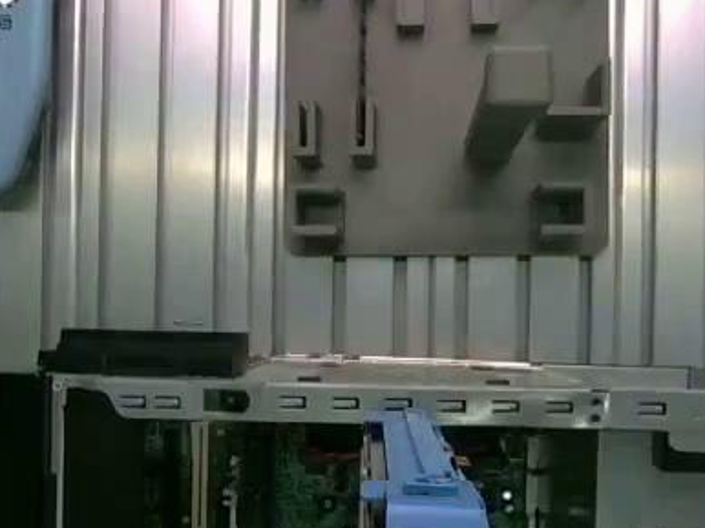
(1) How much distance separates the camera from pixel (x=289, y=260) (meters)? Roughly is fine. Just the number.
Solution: 0.48
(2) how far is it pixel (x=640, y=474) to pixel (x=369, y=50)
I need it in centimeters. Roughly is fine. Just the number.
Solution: 31
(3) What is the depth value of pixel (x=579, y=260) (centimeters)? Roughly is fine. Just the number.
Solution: 47
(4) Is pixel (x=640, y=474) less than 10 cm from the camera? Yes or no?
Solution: no
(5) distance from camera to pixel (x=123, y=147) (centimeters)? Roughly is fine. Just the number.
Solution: 50
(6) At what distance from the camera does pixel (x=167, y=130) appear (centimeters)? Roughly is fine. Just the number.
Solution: 50
